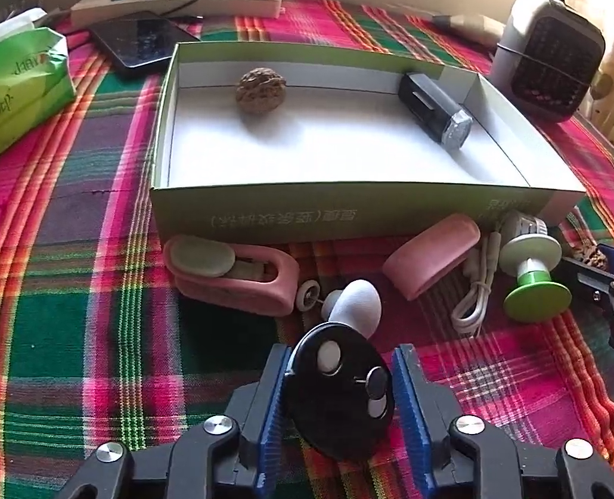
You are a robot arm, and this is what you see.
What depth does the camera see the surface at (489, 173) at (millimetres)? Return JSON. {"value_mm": 227}
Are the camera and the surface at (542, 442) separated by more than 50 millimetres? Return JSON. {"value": true}
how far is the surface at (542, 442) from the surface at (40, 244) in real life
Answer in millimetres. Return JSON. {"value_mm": 240}
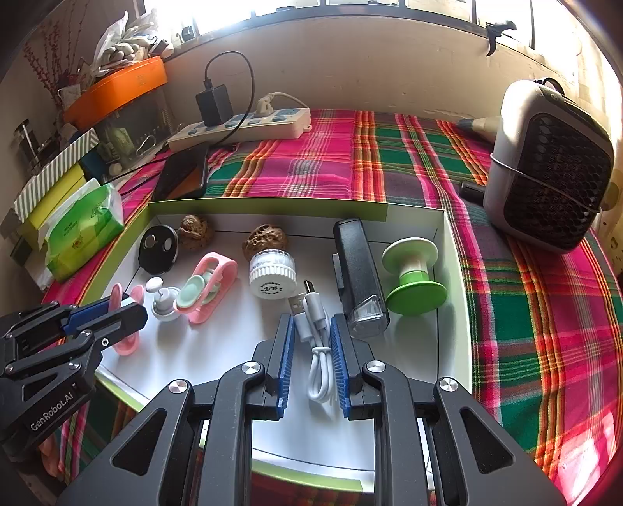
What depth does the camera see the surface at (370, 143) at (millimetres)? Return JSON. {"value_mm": 273}
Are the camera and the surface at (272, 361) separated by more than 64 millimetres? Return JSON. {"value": true}
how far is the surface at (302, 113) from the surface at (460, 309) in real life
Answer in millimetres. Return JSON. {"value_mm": 325}
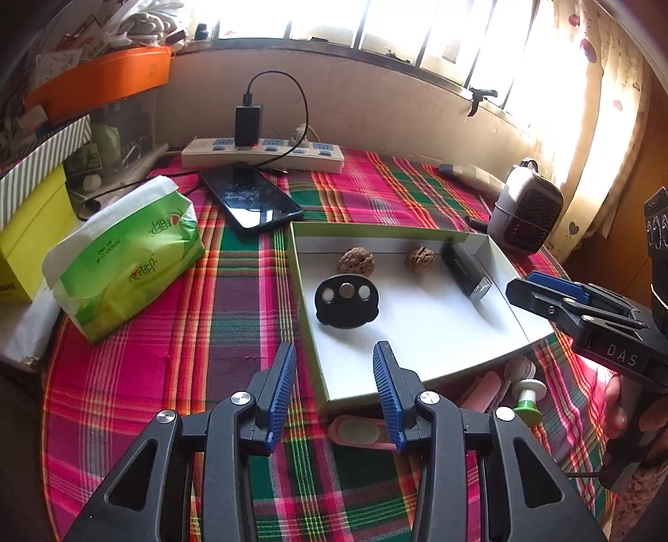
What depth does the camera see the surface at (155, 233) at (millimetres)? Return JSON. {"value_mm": 164}
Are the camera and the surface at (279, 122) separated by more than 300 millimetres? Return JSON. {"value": true}
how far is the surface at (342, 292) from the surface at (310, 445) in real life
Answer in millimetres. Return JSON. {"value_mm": 104}
